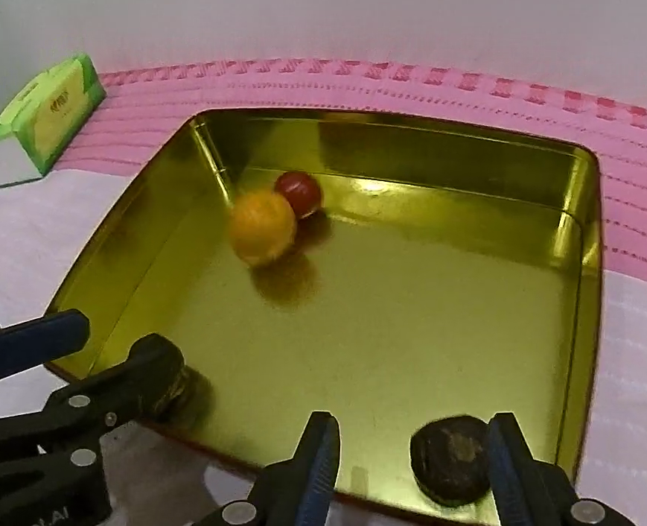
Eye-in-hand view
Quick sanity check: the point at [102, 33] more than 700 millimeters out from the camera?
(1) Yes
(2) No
(2)
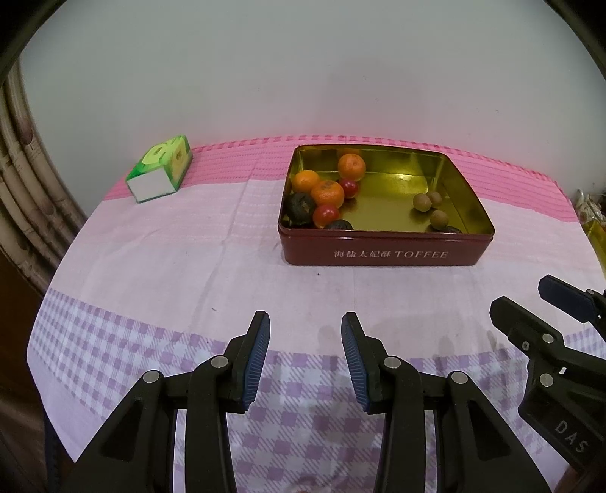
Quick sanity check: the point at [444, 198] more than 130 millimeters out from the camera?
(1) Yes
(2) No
(1)
